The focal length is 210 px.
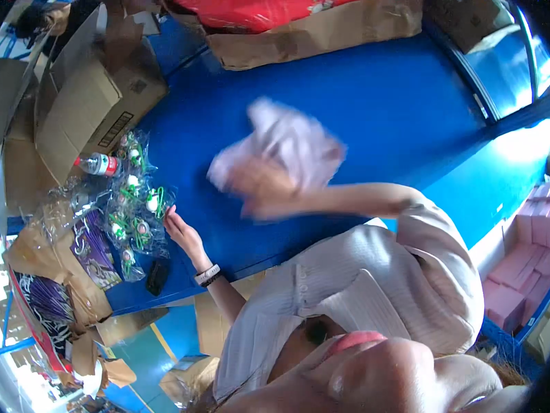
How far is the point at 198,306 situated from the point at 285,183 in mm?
697

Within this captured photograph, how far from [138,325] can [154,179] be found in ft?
5.396

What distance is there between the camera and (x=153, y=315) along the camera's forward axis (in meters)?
1.611

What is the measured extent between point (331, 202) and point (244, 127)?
0.248m

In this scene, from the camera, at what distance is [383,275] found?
0.636ft

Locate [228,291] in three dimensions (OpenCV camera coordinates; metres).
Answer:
(-0.106, 0.200, 0.461)

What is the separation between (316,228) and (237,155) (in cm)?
22.4

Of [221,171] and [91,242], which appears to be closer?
[221,171]

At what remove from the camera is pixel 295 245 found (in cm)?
42.1

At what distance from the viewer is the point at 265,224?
41.3cm

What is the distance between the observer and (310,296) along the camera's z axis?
232 millimetres

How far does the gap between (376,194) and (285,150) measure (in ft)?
0.638

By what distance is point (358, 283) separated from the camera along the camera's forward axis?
0.204 m

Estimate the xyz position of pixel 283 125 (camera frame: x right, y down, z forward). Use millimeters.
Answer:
(18, -170, 423)

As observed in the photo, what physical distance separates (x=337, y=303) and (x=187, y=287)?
0.434m

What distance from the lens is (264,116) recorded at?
433 mm

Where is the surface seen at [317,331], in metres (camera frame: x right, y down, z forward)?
(0.047, 0.134, 0.195)

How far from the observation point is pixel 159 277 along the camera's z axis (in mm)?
481

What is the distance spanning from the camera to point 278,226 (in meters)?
0.406
